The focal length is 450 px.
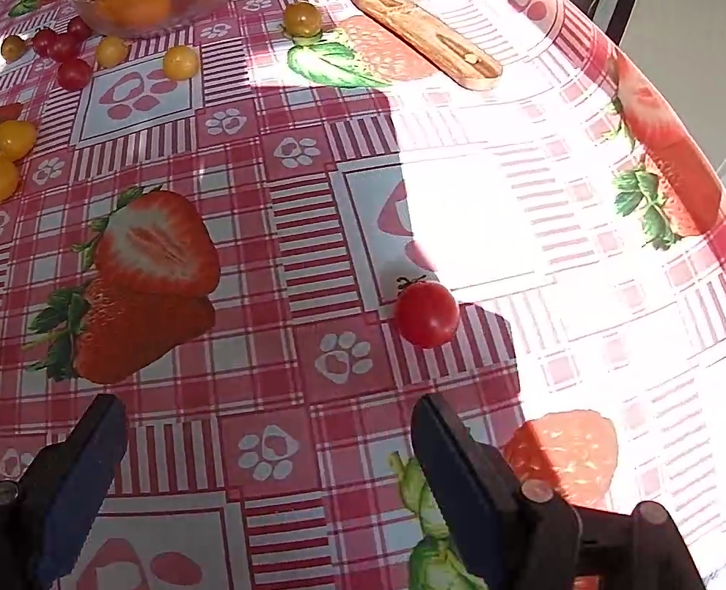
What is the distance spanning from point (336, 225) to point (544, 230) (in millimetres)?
86

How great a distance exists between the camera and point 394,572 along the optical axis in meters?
0.120

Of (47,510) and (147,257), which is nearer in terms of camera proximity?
(47,510)

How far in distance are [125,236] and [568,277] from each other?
7.07 inches

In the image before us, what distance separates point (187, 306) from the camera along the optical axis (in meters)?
0.154

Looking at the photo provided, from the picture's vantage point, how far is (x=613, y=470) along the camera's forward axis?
0.438 ft

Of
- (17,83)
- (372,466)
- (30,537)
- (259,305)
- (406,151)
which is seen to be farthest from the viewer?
(17,83)

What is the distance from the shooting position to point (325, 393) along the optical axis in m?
0.145

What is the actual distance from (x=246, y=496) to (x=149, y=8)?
0.254 meters

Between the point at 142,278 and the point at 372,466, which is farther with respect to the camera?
the point at 142,278

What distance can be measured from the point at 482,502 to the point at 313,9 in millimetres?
249

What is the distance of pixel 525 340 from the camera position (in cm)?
15.5

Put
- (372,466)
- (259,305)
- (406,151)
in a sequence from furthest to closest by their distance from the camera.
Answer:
(406,151) → (259,305) → (372,466)

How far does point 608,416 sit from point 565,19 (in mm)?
189

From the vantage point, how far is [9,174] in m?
0.164

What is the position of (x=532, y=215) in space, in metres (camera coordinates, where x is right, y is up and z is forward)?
(0.072, 0.032, 0.178)

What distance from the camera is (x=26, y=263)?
0.519 feet

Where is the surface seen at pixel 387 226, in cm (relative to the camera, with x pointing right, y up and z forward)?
(1.0, 2.6, 17.4)

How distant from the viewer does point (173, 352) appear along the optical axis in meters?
0.147

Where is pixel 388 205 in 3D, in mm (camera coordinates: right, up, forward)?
(11, 35, 179)

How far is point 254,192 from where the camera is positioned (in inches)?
7.05

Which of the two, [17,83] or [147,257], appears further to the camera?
[17,83]

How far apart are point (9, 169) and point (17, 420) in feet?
0.409
